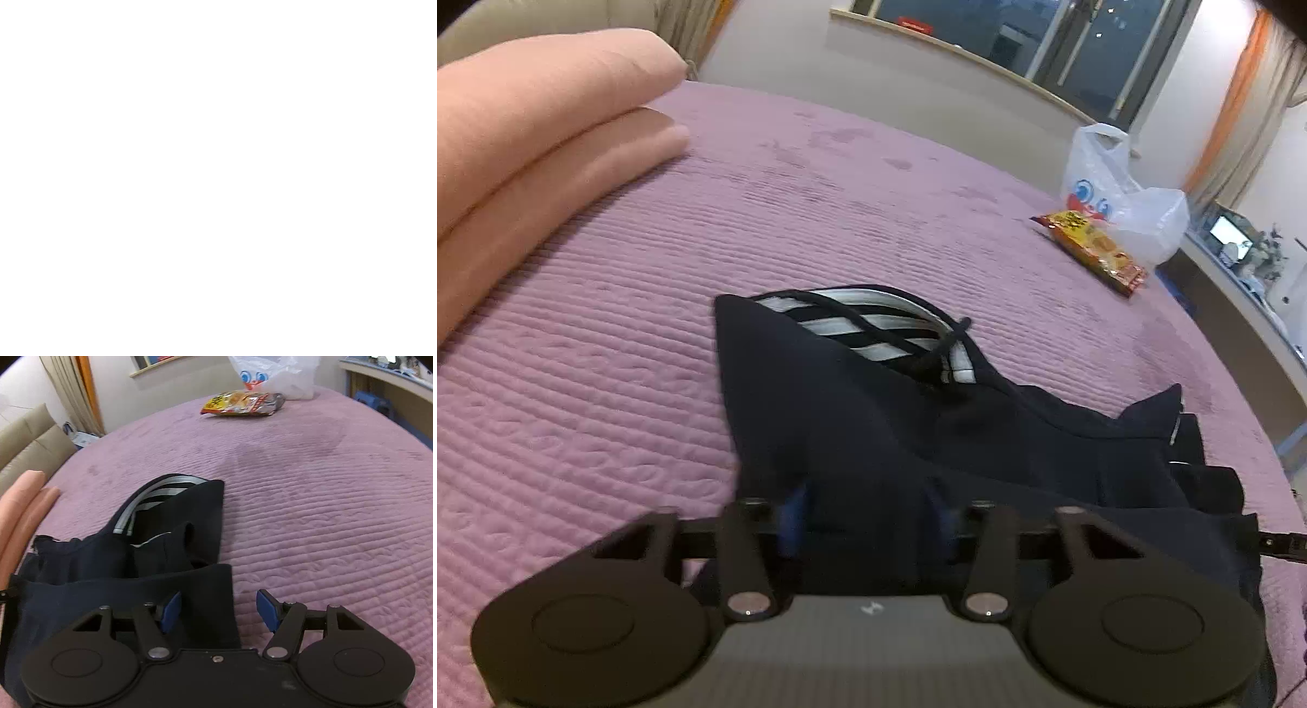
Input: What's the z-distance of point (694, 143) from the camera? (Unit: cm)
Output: About 52 cm from the camera.
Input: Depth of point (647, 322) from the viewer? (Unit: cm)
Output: Approximately 26 cm.
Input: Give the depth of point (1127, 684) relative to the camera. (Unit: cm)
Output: Around 4 cm.
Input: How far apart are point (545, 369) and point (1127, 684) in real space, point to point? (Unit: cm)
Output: Approximately 29 cm.
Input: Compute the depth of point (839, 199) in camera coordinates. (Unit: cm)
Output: Roughly 50 cm.
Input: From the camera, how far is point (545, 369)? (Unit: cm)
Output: 20 cm.
